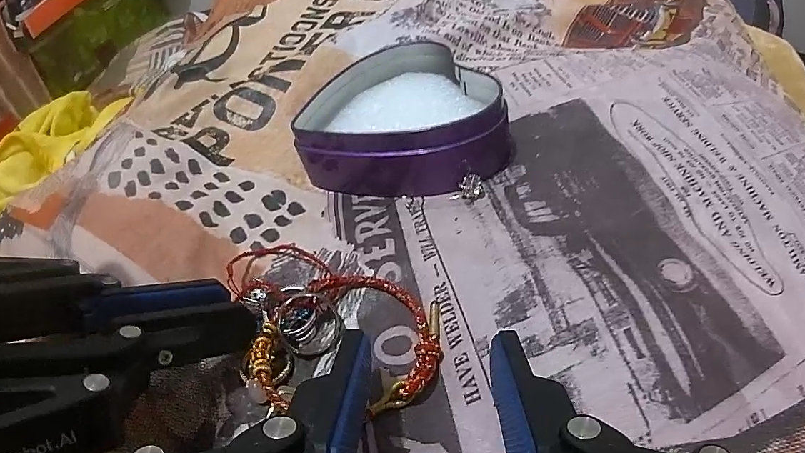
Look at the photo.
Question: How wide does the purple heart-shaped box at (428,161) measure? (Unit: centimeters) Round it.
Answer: 10 cm

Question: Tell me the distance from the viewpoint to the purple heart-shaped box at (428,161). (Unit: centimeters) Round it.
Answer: 19 cm

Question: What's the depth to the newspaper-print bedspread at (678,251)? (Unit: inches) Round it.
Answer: 6 in

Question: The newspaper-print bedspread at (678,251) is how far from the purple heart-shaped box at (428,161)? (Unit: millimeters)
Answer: 109 mm

